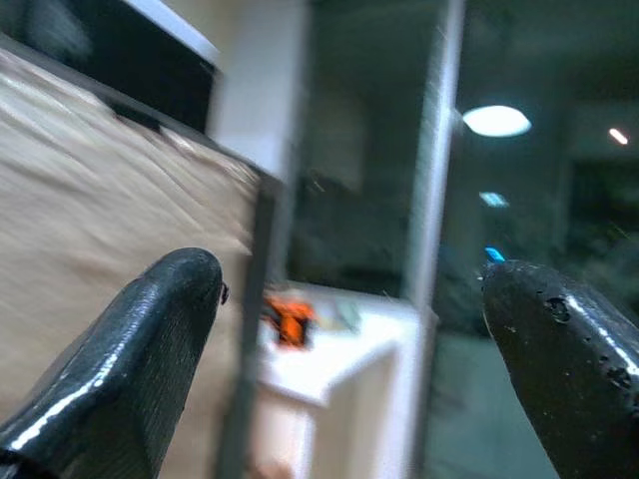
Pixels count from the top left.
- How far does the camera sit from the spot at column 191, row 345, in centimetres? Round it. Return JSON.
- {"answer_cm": 8}
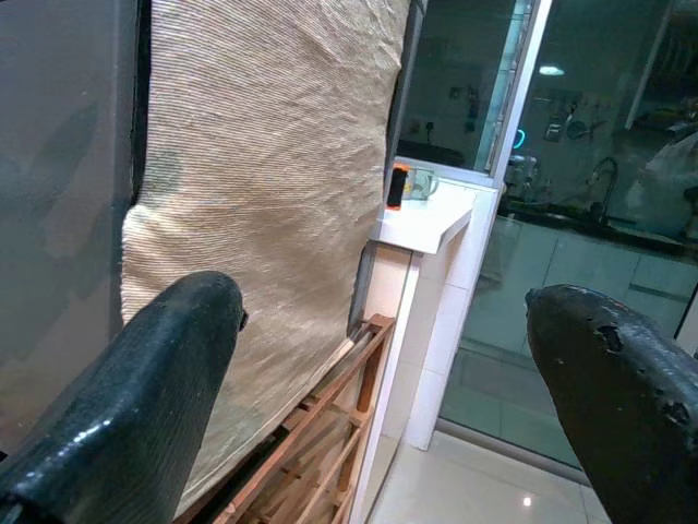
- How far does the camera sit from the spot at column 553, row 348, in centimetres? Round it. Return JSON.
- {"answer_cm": 9}
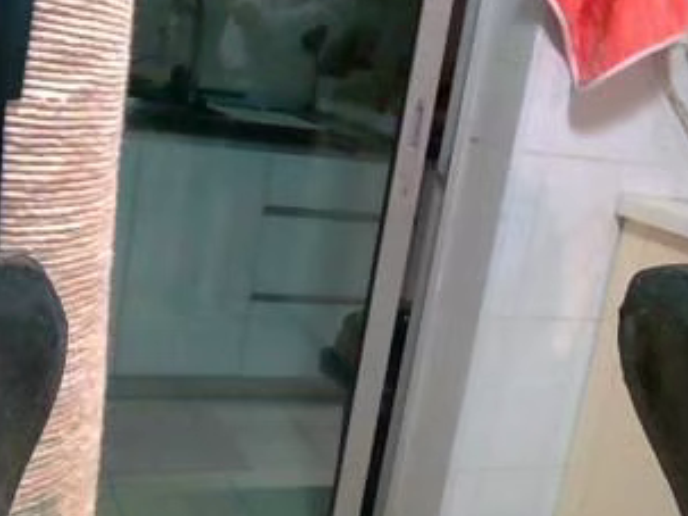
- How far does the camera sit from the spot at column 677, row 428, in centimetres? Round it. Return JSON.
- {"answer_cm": 9}
